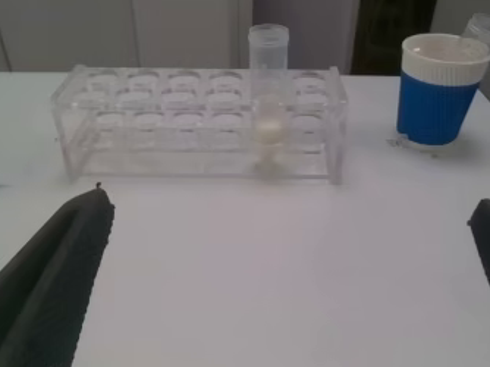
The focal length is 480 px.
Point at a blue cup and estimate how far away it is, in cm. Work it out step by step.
Location: (426, 116)
Endpoints: (440, 146), (448, 34)
Size in pixels = √((448 − 440)² + (146 − 34)²) = 112 px
Actual size ≈ 10.4 cm
Depth = focal length × actual size ÷ size in pixels = 480 × 10.4 ÷ 112 = 44.6 cm
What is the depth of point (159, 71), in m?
0.432
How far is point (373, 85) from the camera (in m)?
0.577
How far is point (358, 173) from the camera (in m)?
0.427
